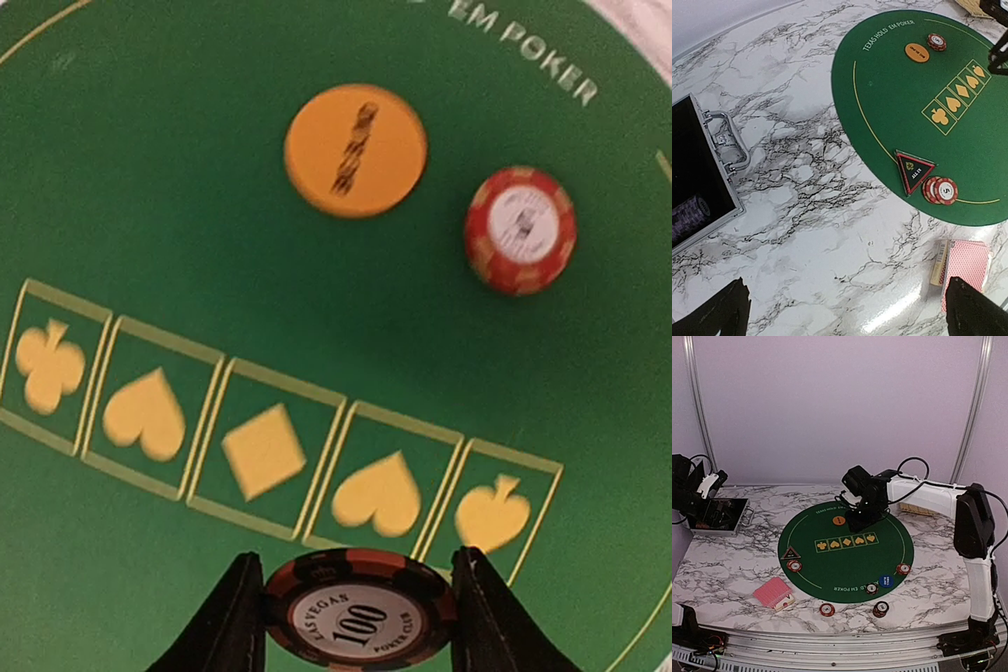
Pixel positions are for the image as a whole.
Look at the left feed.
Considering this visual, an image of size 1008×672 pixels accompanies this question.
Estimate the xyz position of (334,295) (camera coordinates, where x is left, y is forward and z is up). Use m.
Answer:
(0.000, 0.166, 0.014)

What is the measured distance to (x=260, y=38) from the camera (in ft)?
0.531

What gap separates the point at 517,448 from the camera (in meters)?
0.171

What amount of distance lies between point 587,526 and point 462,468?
6.7 cm

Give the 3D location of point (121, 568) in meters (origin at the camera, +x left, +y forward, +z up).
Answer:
(0.088, 0.167, -0.093)

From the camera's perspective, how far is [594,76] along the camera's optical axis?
0.167 m

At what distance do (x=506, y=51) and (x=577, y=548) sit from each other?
21.0 centimetres

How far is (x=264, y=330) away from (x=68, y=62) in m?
0.144

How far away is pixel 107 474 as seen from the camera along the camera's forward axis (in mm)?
166

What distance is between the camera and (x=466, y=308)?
6.61 inches

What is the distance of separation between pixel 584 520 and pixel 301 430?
124 mm

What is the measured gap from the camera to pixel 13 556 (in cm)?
16.6

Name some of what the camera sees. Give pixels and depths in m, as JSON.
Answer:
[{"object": "green mat", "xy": [126, 183], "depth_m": 0.162}, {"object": "red chips", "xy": [519, 231], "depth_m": 0.154}]

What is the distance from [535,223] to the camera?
154 millimetres

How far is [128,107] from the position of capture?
0.161 m
